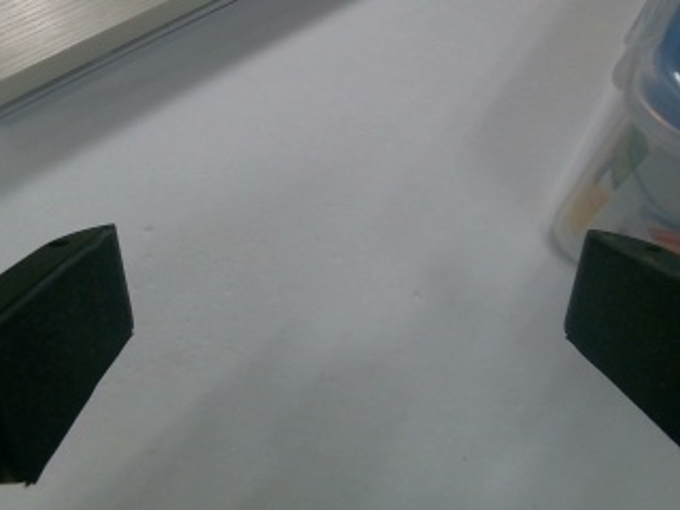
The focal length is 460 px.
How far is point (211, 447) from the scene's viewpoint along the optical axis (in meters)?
0.12

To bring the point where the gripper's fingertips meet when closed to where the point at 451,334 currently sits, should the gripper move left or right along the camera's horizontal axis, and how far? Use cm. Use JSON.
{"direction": "right", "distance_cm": 2.9}

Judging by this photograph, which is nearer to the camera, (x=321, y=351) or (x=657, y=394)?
(x=657, y=394)

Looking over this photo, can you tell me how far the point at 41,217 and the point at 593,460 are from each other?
0.618 feet

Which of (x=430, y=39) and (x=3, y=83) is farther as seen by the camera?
(x=430, y=39)

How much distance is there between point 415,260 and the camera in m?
0.15

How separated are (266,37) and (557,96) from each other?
13.4cm

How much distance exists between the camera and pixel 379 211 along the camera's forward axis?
0.539ft

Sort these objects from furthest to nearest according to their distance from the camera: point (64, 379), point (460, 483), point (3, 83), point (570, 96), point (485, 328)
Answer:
point (570, 96) → point (3, 83) → point (485, 328) → point (460, 483) → point (64, 379)

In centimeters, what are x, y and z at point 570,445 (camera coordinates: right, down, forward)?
(6.1, 5.0, 12.4)

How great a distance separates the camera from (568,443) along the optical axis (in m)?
0.12

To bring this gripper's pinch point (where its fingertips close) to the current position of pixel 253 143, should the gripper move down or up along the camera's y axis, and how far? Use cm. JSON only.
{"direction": "up", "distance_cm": 4.6}

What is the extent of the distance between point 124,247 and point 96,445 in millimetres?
63

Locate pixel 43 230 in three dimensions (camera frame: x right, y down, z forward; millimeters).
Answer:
(-104, -9, 155)

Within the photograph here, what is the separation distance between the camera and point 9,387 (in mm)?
58

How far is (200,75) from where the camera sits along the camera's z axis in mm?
202

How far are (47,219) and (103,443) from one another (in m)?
0.08

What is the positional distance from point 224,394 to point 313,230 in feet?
0.20

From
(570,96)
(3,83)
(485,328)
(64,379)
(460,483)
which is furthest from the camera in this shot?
(570,96)

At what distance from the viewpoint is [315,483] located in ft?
0.38

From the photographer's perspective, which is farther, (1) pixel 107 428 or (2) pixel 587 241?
(1) pixel 107 428

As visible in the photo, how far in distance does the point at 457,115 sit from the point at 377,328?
0.10m

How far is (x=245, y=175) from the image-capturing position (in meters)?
0.17

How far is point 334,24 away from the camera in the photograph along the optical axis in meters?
0.23

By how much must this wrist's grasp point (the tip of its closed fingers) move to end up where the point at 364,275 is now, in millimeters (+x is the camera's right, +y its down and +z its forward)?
(4, 4, 38)

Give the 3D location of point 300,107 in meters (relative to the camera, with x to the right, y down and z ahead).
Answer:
(-0.017, -0.062, 0.192)

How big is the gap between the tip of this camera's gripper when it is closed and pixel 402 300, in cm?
3.9
